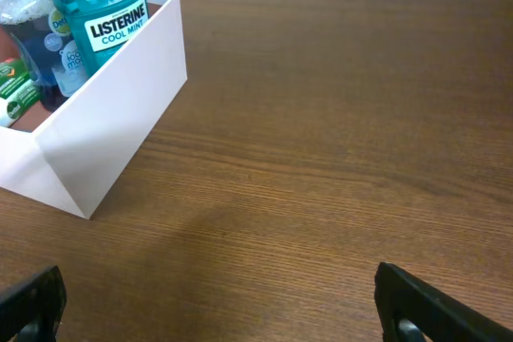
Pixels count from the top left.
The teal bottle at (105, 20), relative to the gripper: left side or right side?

left

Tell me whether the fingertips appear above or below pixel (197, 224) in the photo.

below

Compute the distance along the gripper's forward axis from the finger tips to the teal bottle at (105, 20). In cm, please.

18.8 cm

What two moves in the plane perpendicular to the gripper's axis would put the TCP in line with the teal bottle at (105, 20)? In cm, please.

left by 8.2 cm; up by 7.8 cm

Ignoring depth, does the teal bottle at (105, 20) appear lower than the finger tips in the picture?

no

